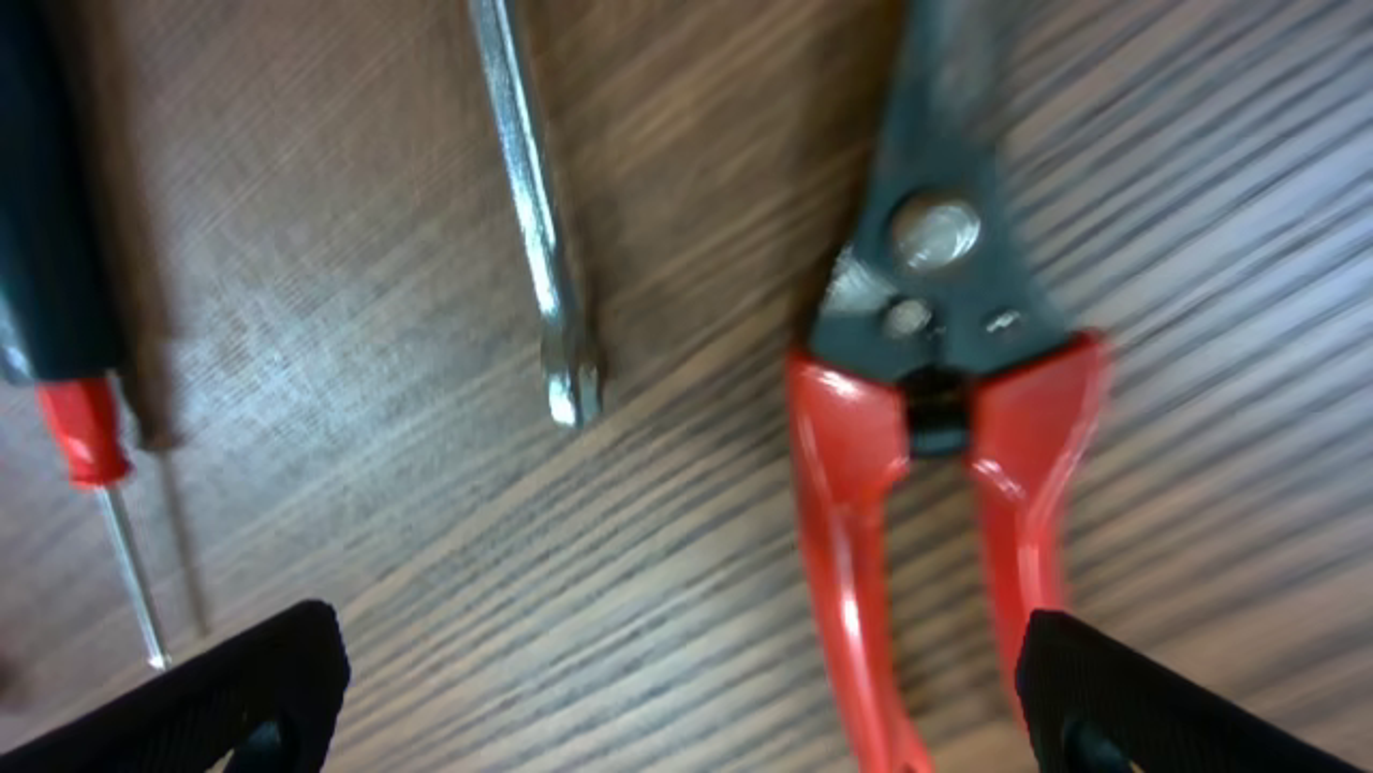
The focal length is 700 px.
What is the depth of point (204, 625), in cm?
16.2
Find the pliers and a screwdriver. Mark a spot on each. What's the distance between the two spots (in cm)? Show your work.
Pliers: at (947, 366), depth ~ 11.3 cm
Screwdriver: at (65, 351), depth ~ 12.4 cm
Gap across the image ~ 15.4 cm
Depth gap = 12.4 - 11.3 = 1.1 cm
Straight-line distance = sqrt(gap across the image**2 + depth gap**2) = sqrt(15.4**2 + 1.1**2) = 15.4 cm
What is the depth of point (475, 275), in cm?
12.7
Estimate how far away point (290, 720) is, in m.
0.082
